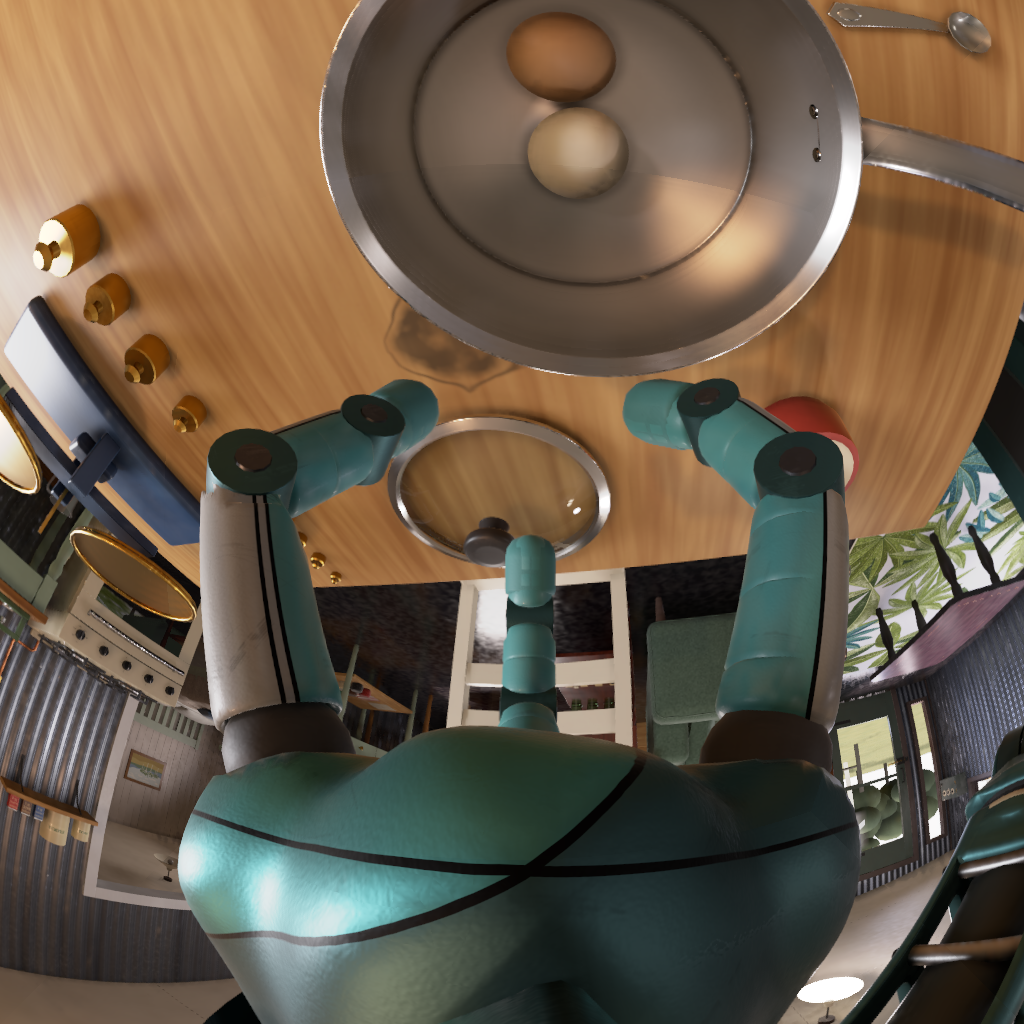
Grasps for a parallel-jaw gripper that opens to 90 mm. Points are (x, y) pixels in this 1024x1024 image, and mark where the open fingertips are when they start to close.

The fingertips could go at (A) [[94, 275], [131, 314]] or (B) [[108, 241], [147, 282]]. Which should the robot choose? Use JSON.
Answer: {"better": "A", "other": "misses"}

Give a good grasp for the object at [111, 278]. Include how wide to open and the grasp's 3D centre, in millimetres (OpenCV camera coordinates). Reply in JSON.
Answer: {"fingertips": [[97, 266], [127, 325]], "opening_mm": 57, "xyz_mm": [-299, -161, 206]}

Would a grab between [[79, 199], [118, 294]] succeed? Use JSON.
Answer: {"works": false, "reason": "slips"}

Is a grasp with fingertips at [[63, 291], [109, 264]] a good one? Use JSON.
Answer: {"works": false, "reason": "slips"}

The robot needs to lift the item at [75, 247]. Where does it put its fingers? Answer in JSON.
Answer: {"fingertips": [[57, 200], [83, 280]]}

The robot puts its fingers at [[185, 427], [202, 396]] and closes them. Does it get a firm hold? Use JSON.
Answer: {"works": true}

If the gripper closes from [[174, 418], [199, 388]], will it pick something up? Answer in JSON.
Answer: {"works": true}

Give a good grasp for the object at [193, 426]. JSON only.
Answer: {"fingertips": [[174, 391], [204, 432]]}

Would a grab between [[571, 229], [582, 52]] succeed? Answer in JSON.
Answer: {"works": false, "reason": "blocked"}

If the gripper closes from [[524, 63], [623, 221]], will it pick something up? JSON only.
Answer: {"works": false, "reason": "blocked"}

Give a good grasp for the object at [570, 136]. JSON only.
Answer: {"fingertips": [[522, 196], [634, 113]]}

